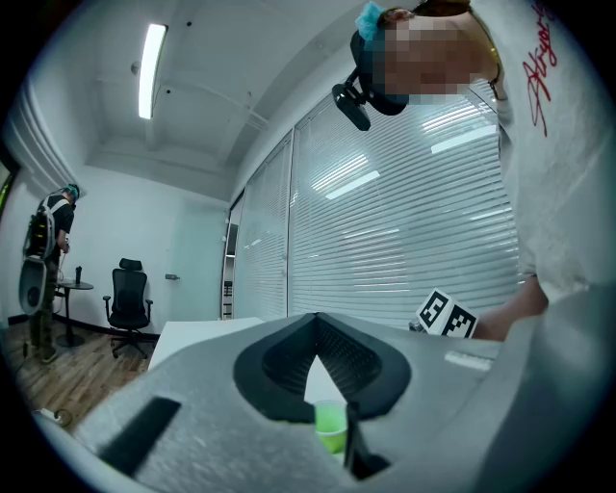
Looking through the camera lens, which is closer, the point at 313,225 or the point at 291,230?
the point at 313,225

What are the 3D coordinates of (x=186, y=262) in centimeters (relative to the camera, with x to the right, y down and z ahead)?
(-201.7, 29.3, 185.5)

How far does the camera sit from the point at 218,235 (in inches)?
90.83

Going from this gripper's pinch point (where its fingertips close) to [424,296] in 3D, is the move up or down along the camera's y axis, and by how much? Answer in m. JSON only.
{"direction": "down", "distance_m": 0.102}

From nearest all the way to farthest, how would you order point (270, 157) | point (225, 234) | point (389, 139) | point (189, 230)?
point (389, 139) < point (270, 157) < point (189, 230) < point (225, 234)

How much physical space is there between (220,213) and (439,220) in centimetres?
298.6

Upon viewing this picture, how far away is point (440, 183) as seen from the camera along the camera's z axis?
1.186 ft

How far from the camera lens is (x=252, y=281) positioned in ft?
3.748

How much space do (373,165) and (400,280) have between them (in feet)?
1.562

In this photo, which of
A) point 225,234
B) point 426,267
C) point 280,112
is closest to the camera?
point 426,267

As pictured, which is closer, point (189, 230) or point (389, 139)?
point (389, 139)

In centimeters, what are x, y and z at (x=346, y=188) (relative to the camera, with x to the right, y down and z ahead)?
(15.4, -25.7, 63.4)

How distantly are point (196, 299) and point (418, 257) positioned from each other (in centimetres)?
274.8

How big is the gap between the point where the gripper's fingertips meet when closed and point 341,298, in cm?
48.6

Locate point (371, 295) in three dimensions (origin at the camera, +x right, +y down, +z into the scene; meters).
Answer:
(0.203, 0.181, 0.476)

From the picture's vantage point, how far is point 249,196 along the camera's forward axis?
1.634 m

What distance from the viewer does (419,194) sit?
411 mm

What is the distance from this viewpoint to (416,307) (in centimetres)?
36.4

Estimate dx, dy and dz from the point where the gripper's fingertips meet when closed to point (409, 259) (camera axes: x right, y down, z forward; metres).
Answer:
(0.297, -0.004, 0.300)

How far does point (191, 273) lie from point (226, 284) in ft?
2.045

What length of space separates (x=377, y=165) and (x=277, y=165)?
1.002m

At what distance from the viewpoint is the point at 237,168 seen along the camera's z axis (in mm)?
2786

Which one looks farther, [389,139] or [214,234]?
[214,234]

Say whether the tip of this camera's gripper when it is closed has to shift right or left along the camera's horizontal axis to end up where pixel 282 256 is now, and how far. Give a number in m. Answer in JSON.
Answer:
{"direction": "left", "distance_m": 0.198}

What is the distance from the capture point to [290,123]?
1232mm

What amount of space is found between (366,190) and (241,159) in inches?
125.38

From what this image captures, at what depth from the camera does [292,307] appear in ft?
2.422
